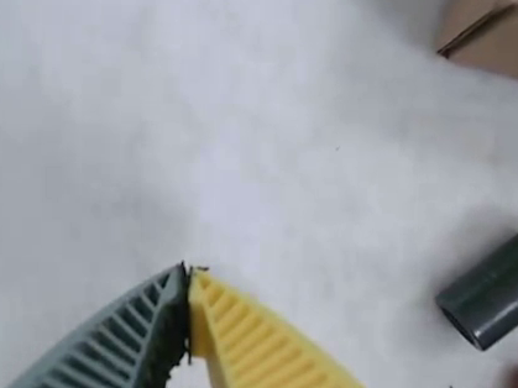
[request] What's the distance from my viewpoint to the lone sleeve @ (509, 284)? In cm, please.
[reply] 14.6 centimetres
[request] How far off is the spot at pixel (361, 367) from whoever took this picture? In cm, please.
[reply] 15.9 centimetres
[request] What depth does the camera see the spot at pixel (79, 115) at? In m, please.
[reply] 0.158 metres
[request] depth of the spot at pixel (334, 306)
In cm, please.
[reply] 15.9 centimetres
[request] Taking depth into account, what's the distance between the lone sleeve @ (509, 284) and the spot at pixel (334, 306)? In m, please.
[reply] 0.045 metres
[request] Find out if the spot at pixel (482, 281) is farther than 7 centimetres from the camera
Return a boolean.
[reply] true
